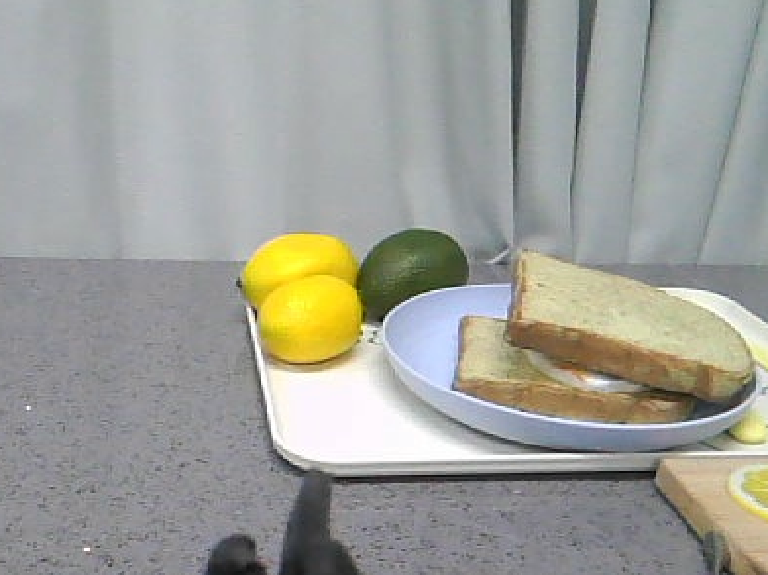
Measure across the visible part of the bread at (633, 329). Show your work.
True span ~ 14.0 cm
Edges: (513, 294), (752, 365)
Span in pixels = sqrt((752 - 513)**2 + (365 - 294)**2) = 249 px
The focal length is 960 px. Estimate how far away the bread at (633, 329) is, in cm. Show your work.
Distance from the camera = focal length * true span / span in pixels = 960 * 14.0 / 249 = 54.0 cm
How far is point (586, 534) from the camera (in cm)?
47.3
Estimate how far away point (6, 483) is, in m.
0.491
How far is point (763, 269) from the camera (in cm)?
87.9
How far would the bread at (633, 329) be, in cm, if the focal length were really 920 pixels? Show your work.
Distance from the camera = focal length * true span / span in pixels = 920 * 14.0 / 249 = 51.7 cm
